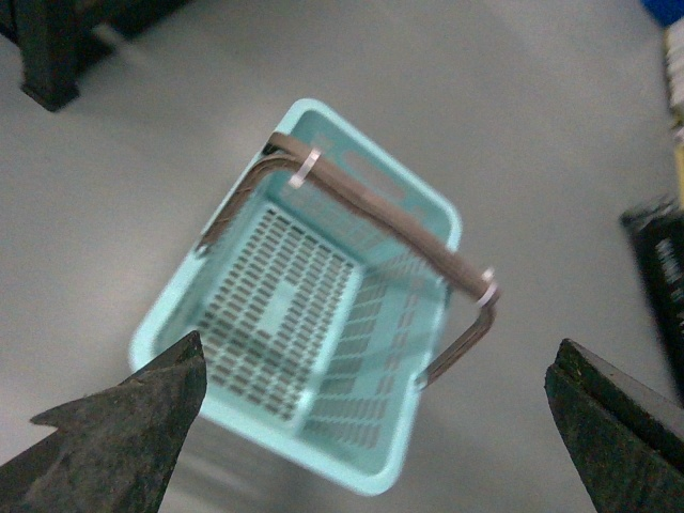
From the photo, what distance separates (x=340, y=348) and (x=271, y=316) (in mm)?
112

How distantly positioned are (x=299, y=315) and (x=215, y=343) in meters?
0.129

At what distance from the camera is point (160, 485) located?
0.276ft

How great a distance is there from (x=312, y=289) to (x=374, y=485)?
315 mm

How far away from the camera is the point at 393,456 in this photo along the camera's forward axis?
41.7 cm

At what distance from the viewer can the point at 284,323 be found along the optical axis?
616 mm

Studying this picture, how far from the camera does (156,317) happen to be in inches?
14.11

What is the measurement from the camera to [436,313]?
498mm

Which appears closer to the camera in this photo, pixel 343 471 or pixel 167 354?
pixel 167 354

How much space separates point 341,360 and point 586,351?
54.0cm

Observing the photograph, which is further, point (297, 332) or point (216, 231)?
point (297, 332)

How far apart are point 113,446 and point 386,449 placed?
397 millimetres

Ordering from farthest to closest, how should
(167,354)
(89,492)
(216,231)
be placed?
1. (216,231)
2. (167,354)
3. (89,492)

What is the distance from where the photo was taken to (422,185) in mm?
573

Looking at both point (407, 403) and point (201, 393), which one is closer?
point (201, 393)

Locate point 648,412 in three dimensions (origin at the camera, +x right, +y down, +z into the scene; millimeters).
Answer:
(52, 25, 72)

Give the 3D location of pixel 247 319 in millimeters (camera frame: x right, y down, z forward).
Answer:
(-130, 78, 591)

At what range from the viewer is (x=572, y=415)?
0.295ft

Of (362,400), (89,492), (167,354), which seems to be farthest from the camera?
(362,400)

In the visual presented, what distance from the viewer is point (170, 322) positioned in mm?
389

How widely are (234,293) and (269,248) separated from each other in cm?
8.8

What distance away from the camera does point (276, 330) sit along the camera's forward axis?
60.6 centimetres

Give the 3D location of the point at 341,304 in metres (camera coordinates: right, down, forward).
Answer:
(0.000, 0.065, 0.668)
